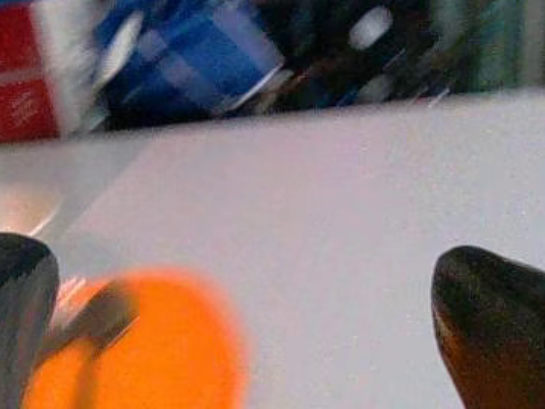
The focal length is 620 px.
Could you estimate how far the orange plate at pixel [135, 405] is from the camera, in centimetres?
It's 32.3 cm away.
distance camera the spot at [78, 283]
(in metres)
It's about 0.463 m away.
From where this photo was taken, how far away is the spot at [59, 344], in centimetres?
Around 37.9 cm.
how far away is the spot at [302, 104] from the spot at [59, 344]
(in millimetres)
Approximately 678 mm.
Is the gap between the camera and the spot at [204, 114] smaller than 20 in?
no
